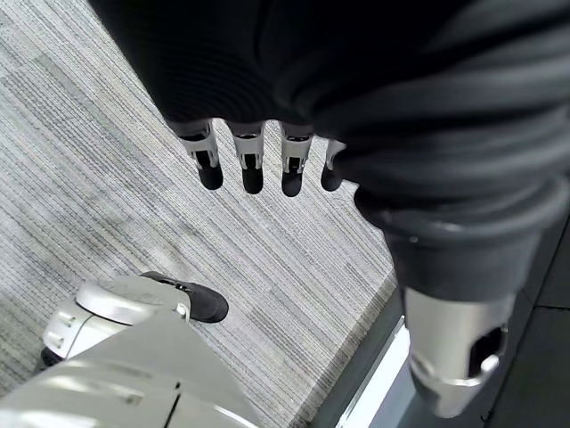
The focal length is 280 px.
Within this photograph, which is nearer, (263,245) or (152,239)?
(152,239)

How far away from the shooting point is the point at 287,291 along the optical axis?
66.2 cm

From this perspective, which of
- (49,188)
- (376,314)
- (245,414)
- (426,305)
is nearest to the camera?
(426,305)

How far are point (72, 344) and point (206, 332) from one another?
0.397 metres

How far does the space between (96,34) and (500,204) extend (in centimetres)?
78.4

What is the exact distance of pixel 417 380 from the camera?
0.292 feet

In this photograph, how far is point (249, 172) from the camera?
0.192 m

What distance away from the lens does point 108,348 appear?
0.095 meters

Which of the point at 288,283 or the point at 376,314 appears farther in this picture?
the point at 376,314

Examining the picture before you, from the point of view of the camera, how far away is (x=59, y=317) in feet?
0.714

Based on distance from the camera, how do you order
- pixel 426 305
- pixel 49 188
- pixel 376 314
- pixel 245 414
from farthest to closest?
1. pixel 376 314
2. pixel 49 188
3. pixel 245 414
4. pixel 426 305

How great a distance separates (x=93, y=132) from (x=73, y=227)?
0.622 feet

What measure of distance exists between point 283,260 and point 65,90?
55.4 cm

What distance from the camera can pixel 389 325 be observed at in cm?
63.0

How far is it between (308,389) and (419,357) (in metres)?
0.665

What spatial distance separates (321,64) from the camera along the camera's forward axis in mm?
50

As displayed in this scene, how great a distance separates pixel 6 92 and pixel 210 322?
0.567 m

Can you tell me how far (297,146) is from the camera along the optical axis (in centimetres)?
14.2

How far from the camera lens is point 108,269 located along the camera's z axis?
533 mm

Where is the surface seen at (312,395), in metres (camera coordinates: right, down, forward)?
(0.048, 0.386, 0.658)

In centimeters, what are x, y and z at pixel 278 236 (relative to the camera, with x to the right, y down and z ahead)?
(-3.2, 1.5, 66.8)

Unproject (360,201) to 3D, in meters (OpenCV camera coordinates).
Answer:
(0.016, -0.007, 0.066)

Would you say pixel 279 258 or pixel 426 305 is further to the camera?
pixel 279 258
